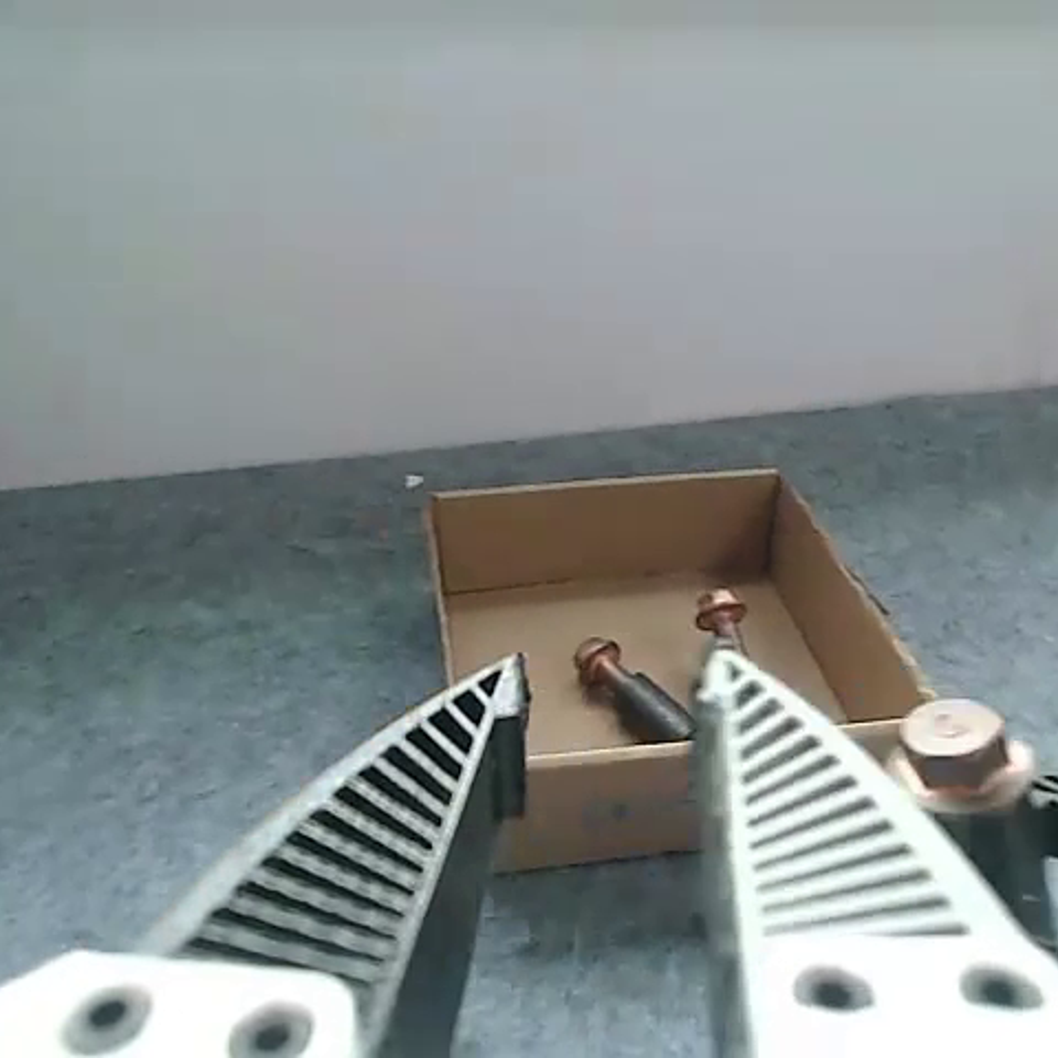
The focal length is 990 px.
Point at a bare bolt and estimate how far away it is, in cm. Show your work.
Pixel: (951, 737)
Edge pixels: (902, 745), (1008, 745)
Span in pixels = 1008 − 902 = 106 px
True span ≈ 1.5 cm
Distance = focal length × true span ÷ span in pixels = 990 × 1.5 ÷ 106 = 14.0 cm
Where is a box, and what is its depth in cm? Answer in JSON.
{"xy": [545, 567], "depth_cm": 43.1}
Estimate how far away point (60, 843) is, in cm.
32.2
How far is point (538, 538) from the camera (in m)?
0.422
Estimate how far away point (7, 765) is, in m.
0.346
